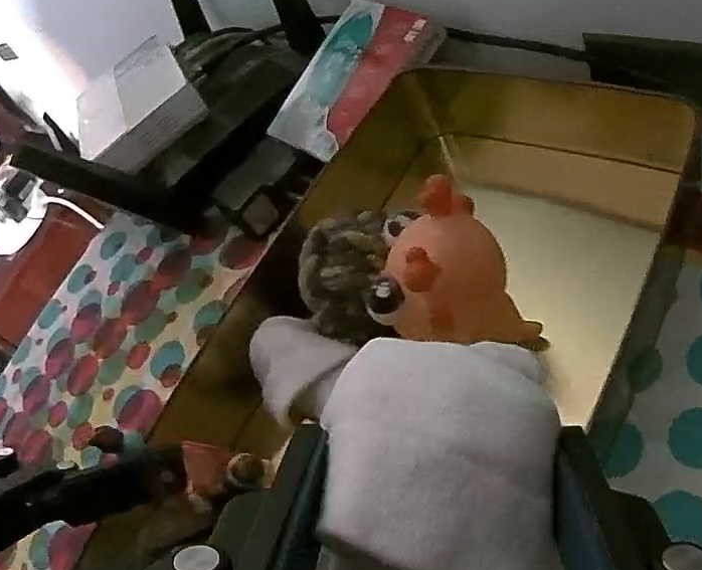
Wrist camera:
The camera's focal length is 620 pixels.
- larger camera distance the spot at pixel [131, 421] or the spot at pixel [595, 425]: The spot at pixel [131, 421].
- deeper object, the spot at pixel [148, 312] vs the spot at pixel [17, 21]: The spot at pixel [17, 21].
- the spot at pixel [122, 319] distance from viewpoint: 37.4 centimeters.
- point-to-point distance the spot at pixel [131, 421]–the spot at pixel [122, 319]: 7.6 centimeters.
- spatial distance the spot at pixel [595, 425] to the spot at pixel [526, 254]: 11.4 centimeters.
